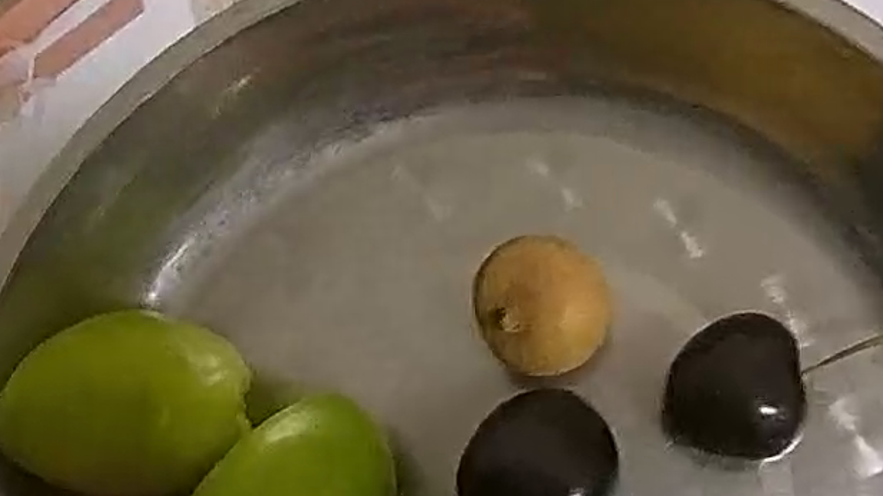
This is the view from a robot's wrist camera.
Would the green fruit at pixel (x=126, y=405) be left of centre in a horizontally flipped copy of this image?
Answer: no
With the camera turned upside down around its lens axis, which side of the small yellow-brown round fruit at pixel (x=540, y=295) would the green fruit at pixel (x=126, y=405) be on, right or left?
Answer: right
With 12 o'clock as straight ahead, which is closer to the direction of the steel bowl at pixel (x=309, y=179) for a viewer in front of the camera looking back at it: 9 o'clock or 3 o'clock?
Answer: 3 o'clock
If this photo were rotated 180 degrees, which side would the steel bowl at pixel (x=309, y=179) be on, right or left?
Answer: right
